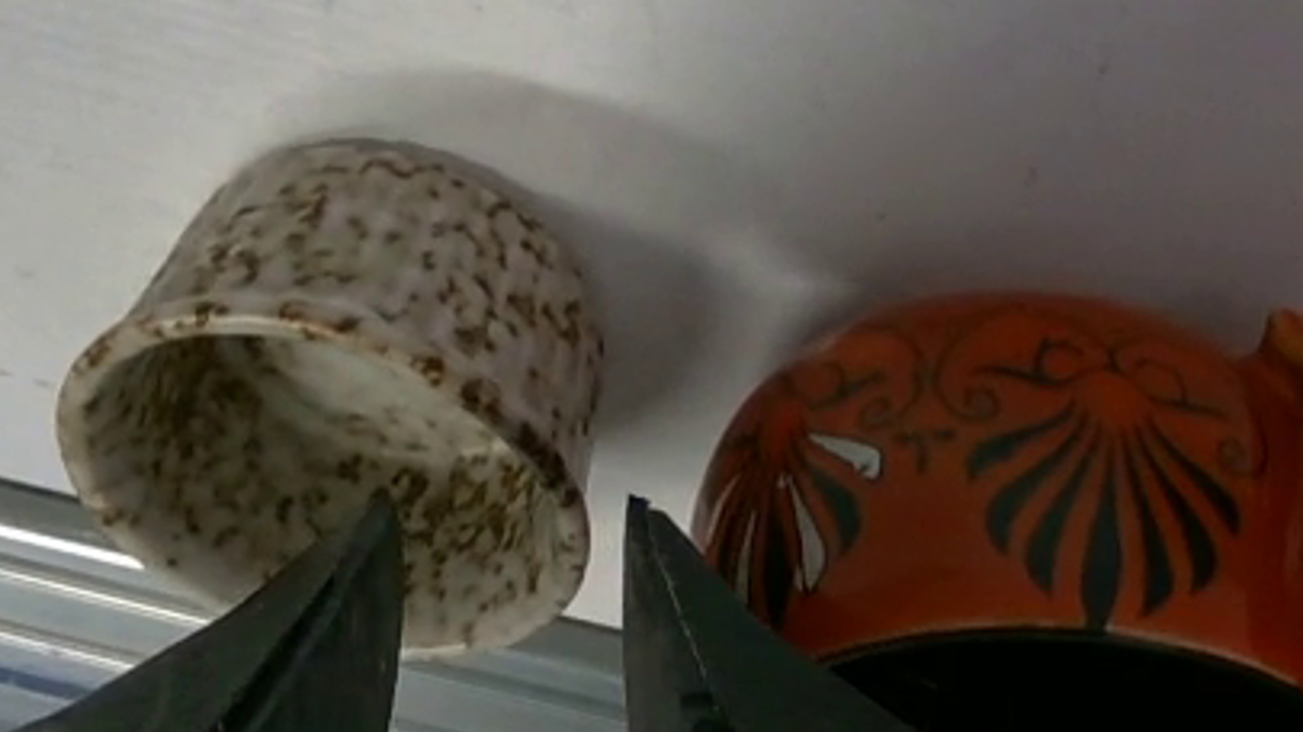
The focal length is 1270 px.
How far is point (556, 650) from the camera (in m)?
0.255
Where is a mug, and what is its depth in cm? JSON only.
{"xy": [357, 329], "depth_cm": 14.3}
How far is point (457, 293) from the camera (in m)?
0.155
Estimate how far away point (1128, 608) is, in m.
0.124
